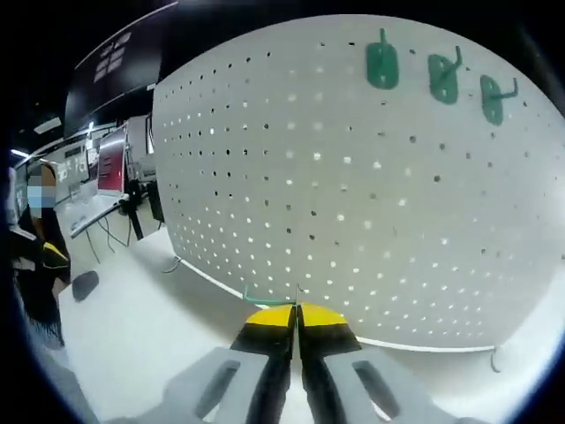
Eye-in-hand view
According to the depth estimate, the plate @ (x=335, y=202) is 160 mm from the camera.
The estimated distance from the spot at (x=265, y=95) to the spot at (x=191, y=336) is 319 mm.
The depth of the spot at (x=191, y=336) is 203 mm.
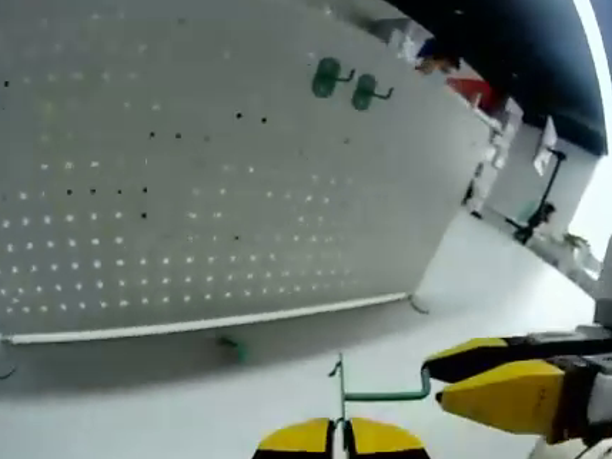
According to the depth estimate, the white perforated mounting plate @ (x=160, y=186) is 261 mm from the camera.
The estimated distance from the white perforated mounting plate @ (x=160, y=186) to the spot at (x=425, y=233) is 421 mm.
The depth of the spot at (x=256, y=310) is 394 mm.
